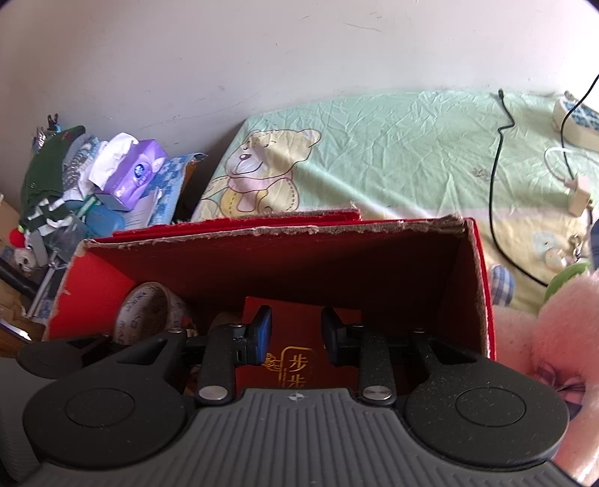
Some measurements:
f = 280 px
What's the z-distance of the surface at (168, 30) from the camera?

35.8 cm.

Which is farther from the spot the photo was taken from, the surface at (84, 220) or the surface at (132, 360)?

The surface at (84, 220).

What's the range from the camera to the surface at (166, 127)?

56.1 cm.

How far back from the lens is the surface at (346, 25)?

33.3 cm.

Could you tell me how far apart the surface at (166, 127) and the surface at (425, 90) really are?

55.3 cm.

